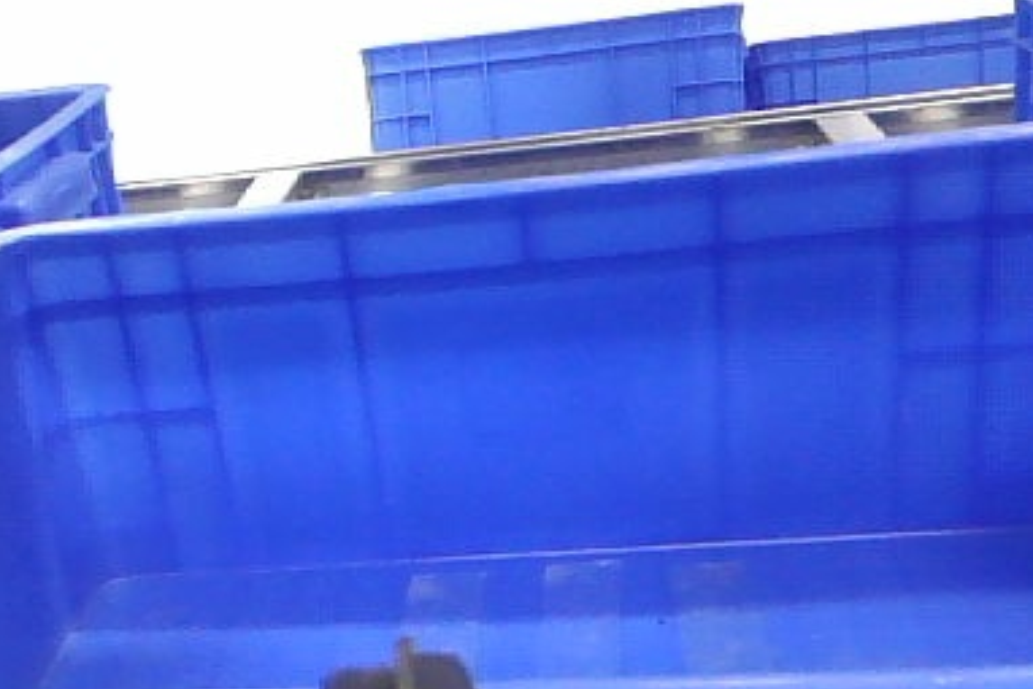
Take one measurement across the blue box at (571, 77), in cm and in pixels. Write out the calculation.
Physical size ≈ 41.4 cm
Opposite edges: (371, 101), (742, 57)
Size in the image = √((742 − 371)² + (101 − 57)²) = 374 px
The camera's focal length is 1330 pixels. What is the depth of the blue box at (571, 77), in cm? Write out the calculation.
Distance from the camera = focal length × physical size ÷ size in the image = 1330 × 41.4 ÷ 374 = 147.2 cm
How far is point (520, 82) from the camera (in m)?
1.503
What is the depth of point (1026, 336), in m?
0.491
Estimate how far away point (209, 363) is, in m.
0.532
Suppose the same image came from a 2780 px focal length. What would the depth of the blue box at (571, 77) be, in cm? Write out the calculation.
Distance from the camera = focal length × physical size ÷ size in the image = 2780 × 41.4 ÷ 374 = 307.7 cm
